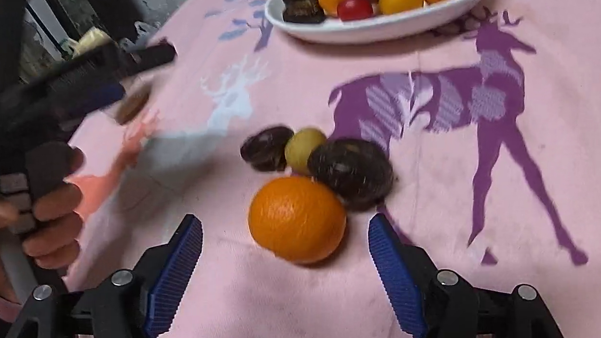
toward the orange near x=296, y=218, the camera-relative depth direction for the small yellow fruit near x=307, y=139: closer
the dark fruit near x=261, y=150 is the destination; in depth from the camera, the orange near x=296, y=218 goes farther
